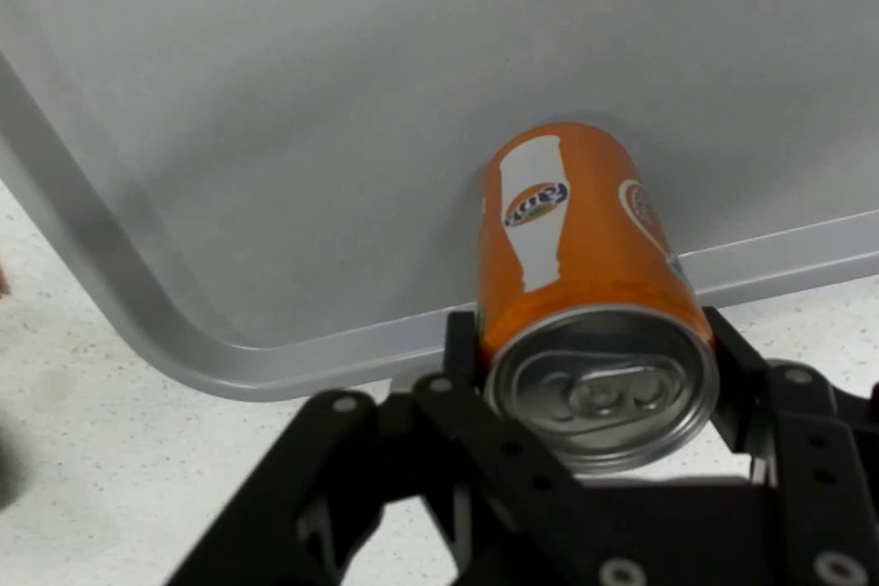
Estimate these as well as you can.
1. Tell me the width of the can at (596, 336) in the real world.
roughly 56 mm
2. What distance separates the can at (596, 336) from the camera?
Somewhere near 141 mm.
